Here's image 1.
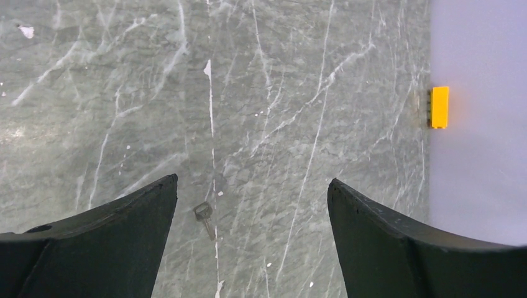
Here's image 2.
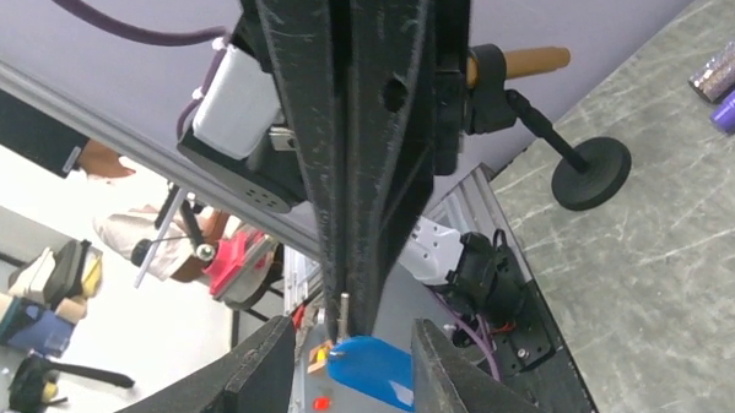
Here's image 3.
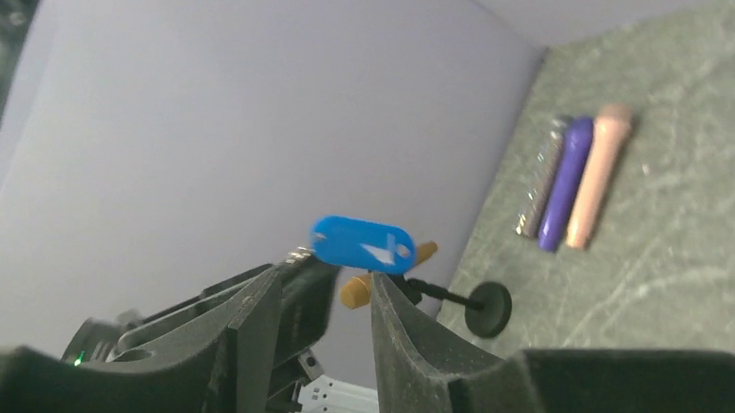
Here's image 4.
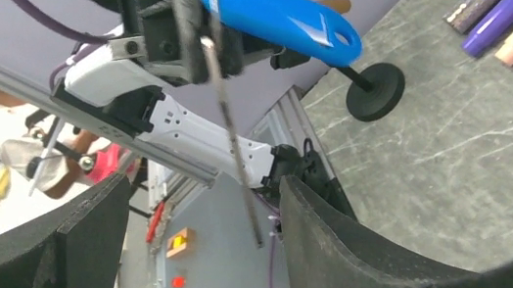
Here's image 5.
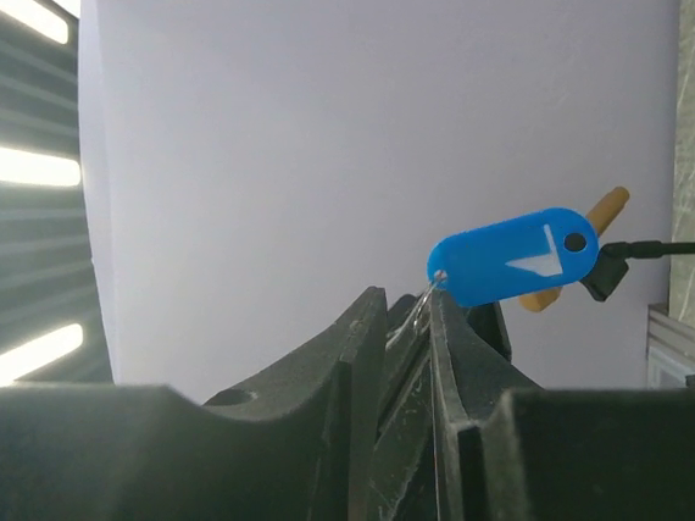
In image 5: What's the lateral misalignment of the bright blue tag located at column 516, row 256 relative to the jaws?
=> Something like 3 centimetres to the right.
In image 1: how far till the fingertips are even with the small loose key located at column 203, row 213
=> I'd say 8 centimetres.
